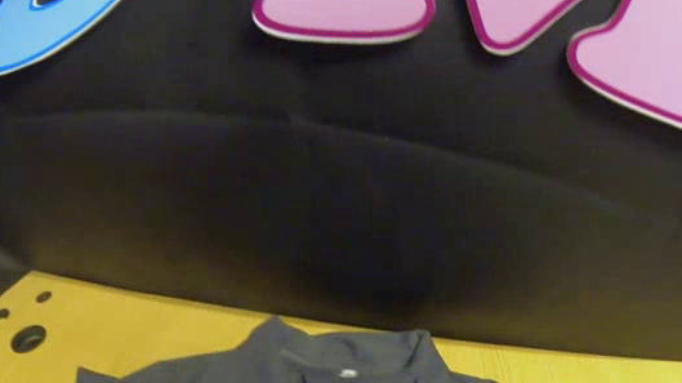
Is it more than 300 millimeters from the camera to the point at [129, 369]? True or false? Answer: true
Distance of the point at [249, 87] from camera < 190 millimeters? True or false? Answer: false
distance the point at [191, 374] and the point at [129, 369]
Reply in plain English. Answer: That's roughly 90 millimeters.
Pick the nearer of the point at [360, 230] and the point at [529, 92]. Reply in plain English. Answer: It's the point at [529, 92].
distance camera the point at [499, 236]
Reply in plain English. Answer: It's roughly 319 millimeters from the lens.
